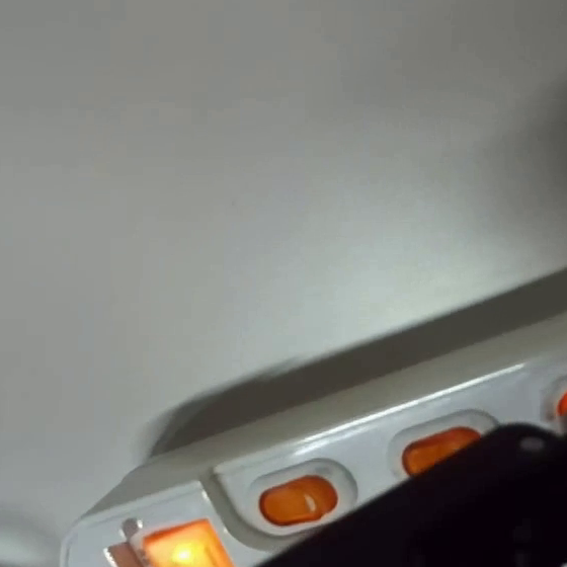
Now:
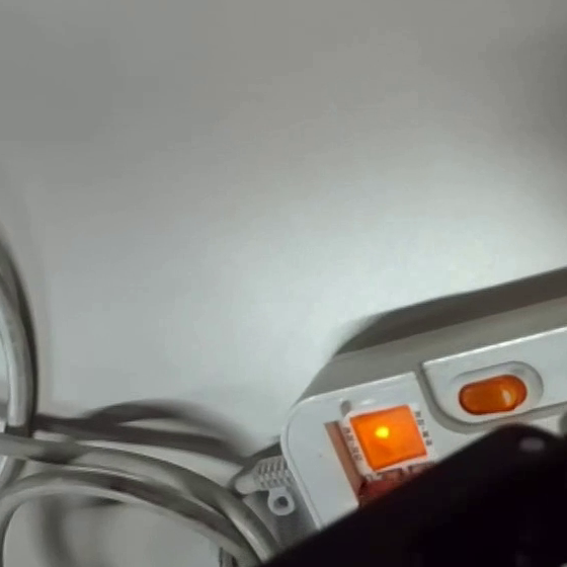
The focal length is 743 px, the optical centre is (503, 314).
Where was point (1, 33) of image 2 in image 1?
out of view
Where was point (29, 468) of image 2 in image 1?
out of view
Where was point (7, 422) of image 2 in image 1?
out of view
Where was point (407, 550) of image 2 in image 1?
on the gripper
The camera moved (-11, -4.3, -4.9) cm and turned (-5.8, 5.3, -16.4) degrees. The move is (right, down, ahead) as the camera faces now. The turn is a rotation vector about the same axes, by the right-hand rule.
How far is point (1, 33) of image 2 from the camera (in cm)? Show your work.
Match in image 1: out of view, so can't triangulate
Depth by eye ≈ 24.8 cm
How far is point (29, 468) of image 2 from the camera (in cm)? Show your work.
Match in image 1: out of view, so can't triangulate
Depth by eye ≈ 30.5 cm
